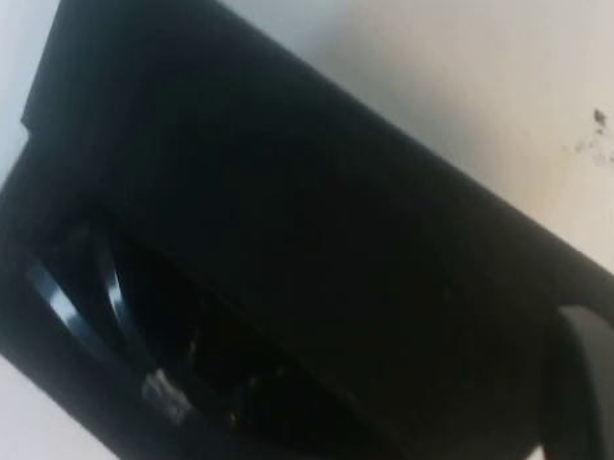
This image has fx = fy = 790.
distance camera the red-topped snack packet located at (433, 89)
not visible
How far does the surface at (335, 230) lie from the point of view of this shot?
around 20.2 cm
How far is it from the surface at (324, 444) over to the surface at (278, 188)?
around 7.4 cm
